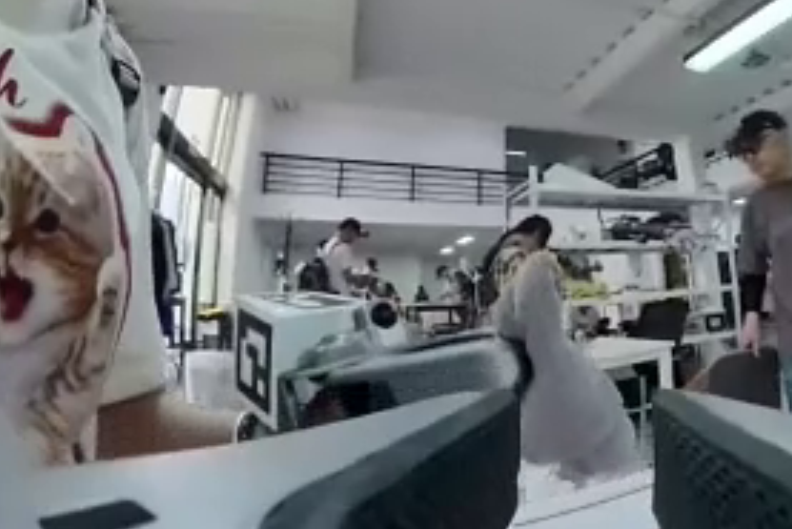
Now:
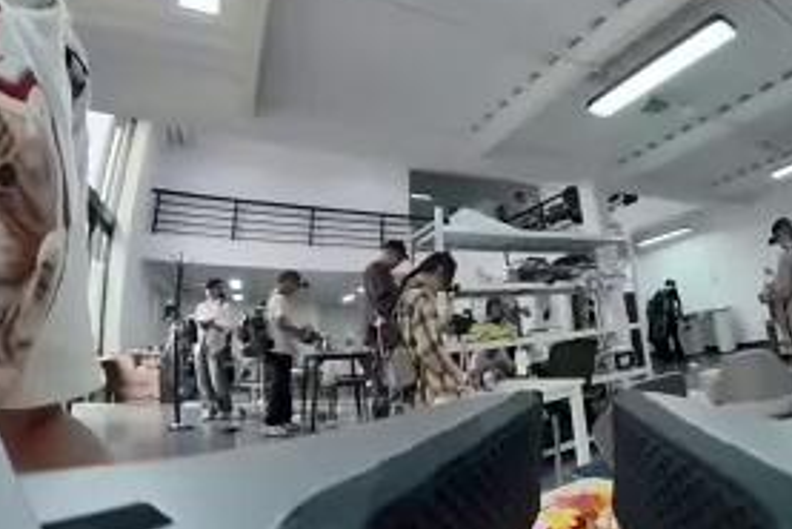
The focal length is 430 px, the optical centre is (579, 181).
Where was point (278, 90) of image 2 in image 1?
[375, 55]
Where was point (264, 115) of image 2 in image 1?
[362, 80]
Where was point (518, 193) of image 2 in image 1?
[617, 145]
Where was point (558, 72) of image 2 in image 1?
[654, 27]
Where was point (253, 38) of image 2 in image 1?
[345, 8]
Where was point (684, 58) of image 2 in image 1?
[788, 8]
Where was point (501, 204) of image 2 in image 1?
[596, 160]
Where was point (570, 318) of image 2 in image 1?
[662, 278]
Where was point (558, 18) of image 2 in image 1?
out of view
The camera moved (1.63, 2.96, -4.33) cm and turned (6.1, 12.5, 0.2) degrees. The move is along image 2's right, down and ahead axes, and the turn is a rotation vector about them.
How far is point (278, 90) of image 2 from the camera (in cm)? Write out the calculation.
Match in image 1: (375, 55)
Lens distortion: too large to triangulate
Depth by eye ≈ 288.2 cm
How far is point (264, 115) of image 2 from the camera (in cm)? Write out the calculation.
Match in image 1: (362, 80)
Lens distortion: too large to triangulate
Depth by eye ≈ 303.0 cm
